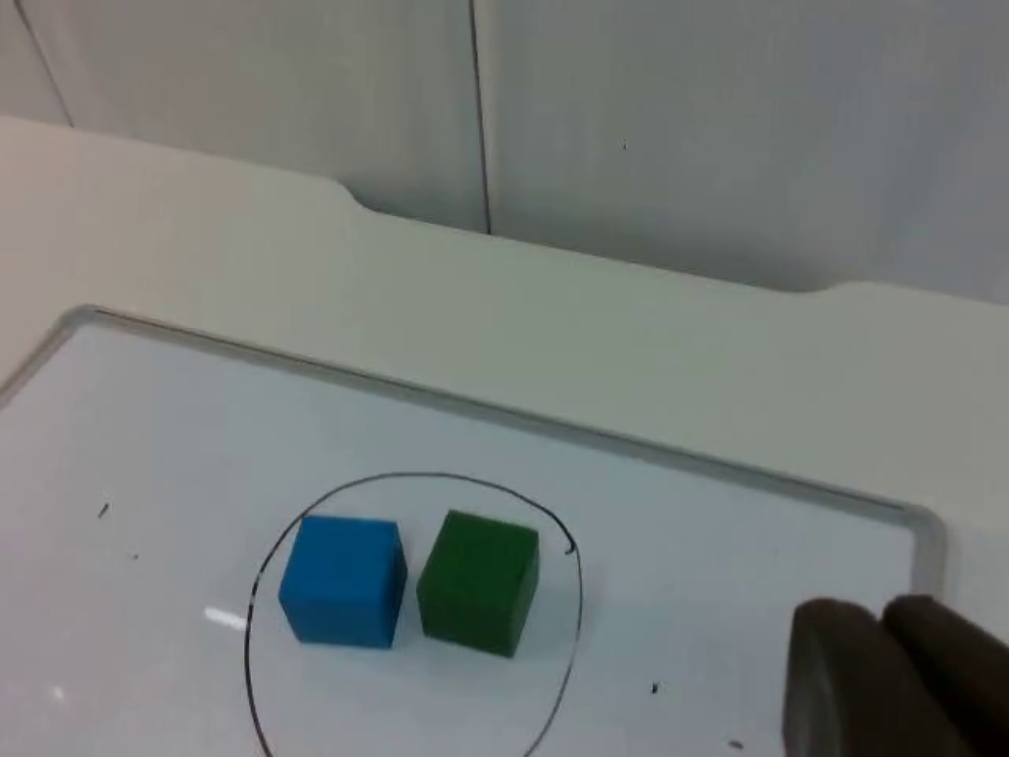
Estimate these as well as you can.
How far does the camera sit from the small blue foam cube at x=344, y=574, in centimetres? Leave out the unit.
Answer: 47.1
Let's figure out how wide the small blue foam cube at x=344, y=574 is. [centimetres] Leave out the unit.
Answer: 6.5
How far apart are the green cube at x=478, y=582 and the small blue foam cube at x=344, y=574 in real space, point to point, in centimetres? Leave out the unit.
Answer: 6.6
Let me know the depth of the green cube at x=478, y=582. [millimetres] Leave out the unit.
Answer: 465
